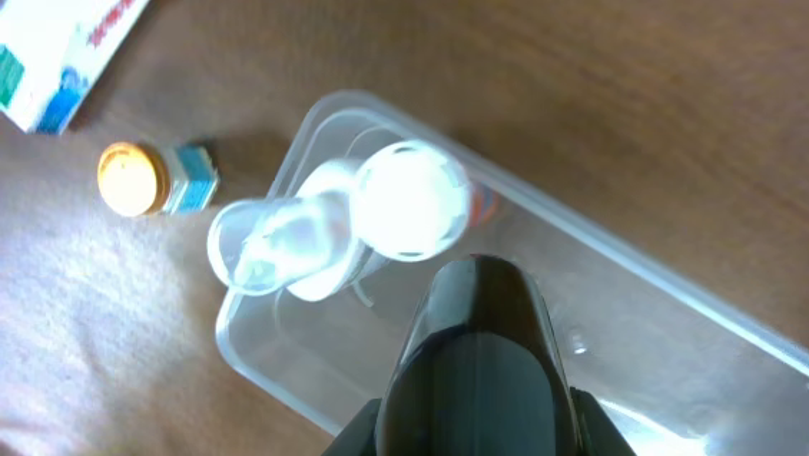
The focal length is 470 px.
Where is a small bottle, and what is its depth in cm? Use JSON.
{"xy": [153, 181], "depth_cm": 25.5}
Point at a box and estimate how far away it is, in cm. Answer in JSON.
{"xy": [62, 32], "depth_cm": 26.8}
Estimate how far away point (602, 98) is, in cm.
25.2
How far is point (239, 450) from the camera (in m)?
0.340
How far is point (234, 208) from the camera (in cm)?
14.7
